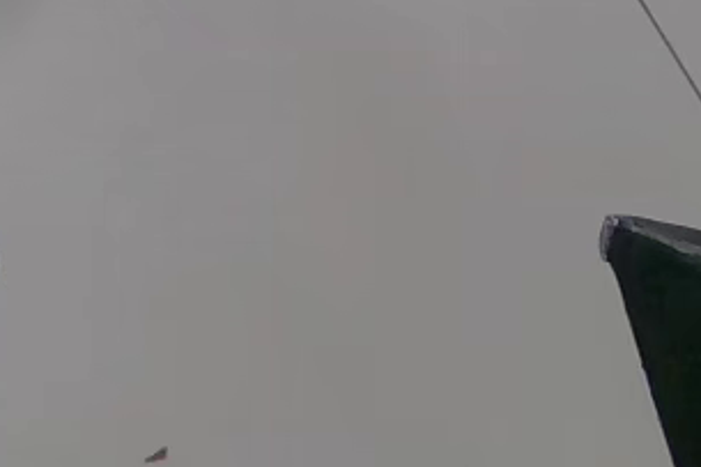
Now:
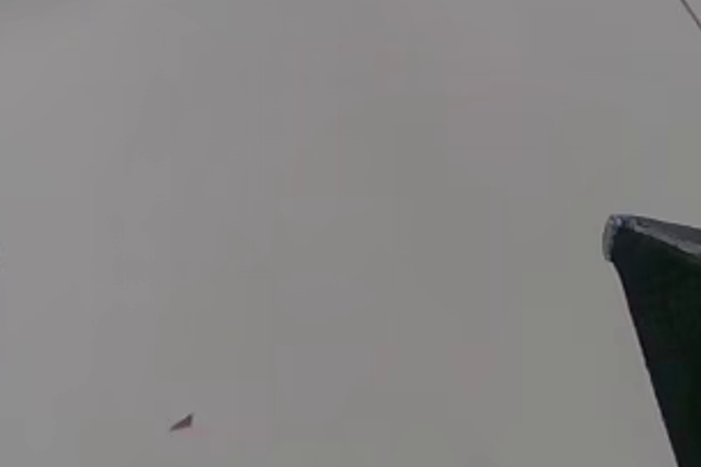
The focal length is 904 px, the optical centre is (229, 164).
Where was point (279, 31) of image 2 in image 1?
[229, 61]
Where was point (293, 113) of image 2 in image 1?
[237, 146]
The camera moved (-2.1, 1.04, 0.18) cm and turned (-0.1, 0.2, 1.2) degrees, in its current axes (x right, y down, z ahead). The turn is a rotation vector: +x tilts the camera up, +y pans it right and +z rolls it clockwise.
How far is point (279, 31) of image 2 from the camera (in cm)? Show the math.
Same point in image 1: (229, 61)
Lens distortion: small
Without the rotation = (229, 61) rotated by (0.1, -0.2, -1.2) degrees = (224, 59)
Disparity in x = 224 - 279 = -55 px
Pixels from centre = 224 - 229 = -5 px
Depth = (focal length * move right - pixels from centre * move ahead) / disparity = (904 * (-2.1) - (-5) * 0.18) / (-55) = (-1898.4 - (-0.9)) / (-55) = -1897.5 / (-55) = 34.5 cm
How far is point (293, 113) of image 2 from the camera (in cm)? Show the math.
Same point in image 1: (237, 146)
Lens distortion: small
Without the rotation = (237, 146) rotated by (0.1, -0.2, -1.2) degrees = (233, 144)
Disparity in x = 233 - 293 = -60 px
Pixels from centre = 233 - 229 = 4 px
Depth = (focal length * move right - pixels from centre * move ahead) / disparity = (904 * (-2.1) - 4 * 0.18) / (-60) = (-1898.4 - 0.72) / (-60) = -1899.12 / (-60) = 31.7 cm
